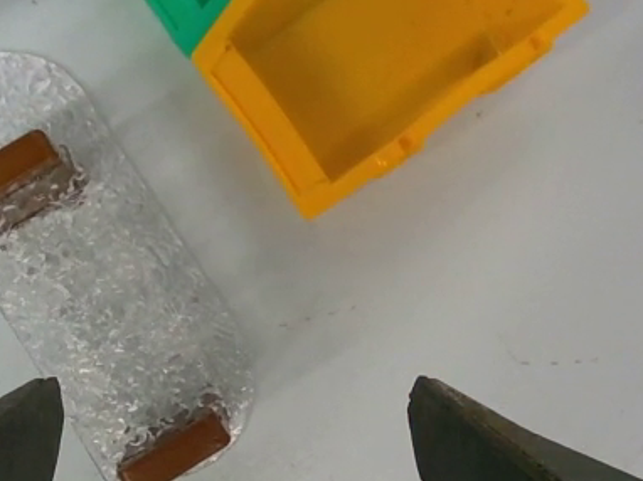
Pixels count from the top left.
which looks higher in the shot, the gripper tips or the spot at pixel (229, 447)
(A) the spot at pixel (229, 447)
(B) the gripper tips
(B)
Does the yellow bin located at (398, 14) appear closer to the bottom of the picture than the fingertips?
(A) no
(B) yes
(A)
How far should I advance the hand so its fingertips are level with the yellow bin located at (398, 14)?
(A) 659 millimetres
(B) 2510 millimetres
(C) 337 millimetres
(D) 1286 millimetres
(C)
